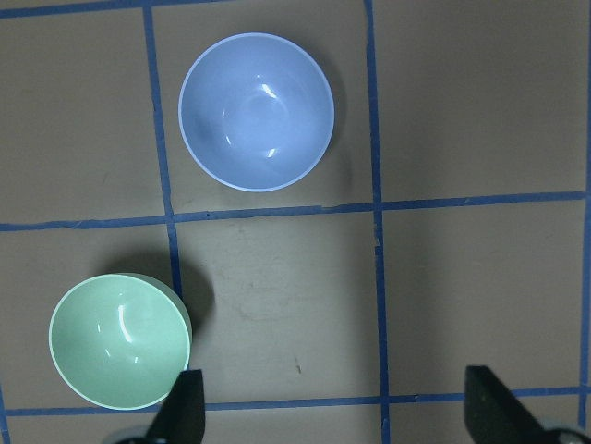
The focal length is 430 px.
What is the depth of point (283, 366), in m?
0.522
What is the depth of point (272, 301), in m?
0.511
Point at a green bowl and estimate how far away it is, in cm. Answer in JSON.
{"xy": [120, 342], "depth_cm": 50.9}
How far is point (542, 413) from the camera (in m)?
0.522
